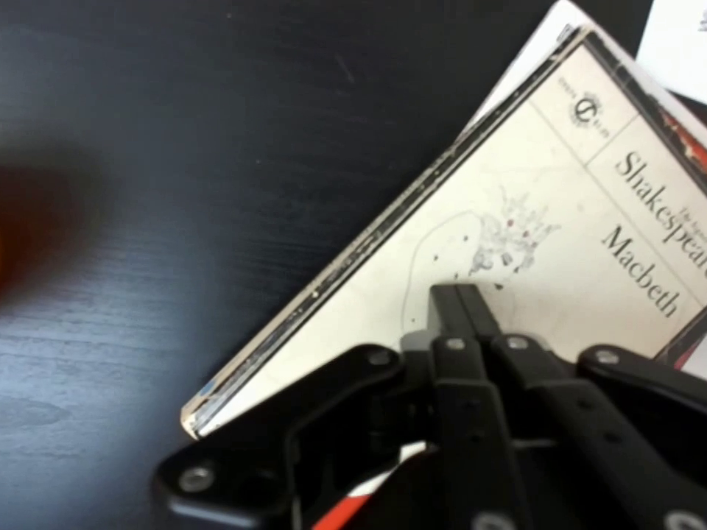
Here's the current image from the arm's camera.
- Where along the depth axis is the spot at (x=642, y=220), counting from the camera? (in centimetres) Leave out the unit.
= 19.6
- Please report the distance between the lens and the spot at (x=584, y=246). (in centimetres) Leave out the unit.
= 19.4
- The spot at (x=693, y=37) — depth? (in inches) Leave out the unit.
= 8.0
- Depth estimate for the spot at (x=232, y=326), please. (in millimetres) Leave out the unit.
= 187
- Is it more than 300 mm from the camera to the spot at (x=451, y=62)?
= No.
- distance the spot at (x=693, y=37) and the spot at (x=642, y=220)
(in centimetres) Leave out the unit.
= 7.3
